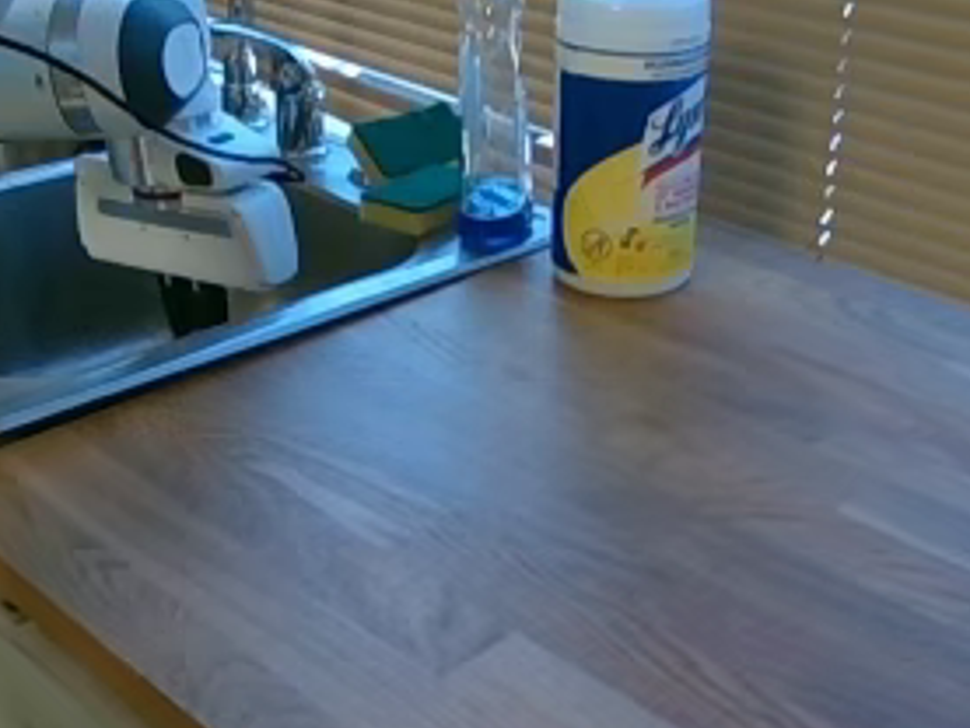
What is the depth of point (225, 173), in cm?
95.7
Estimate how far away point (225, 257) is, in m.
1.010
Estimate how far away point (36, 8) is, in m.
0.863
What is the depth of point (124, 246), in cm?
106.9
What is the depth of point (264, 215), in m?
0.982
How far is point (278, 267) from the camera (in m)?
0.999
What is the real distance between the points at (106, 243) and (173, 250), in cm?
7.5
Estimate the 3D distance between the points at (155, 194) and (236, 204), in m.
0.077
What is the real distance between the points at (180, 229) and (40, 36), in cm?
19.4
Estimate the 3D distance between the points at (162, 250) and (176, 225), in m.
0.030
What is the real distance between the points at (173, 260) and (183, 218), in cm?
3.8
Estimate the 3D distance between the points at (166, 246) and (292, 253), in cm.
10.6
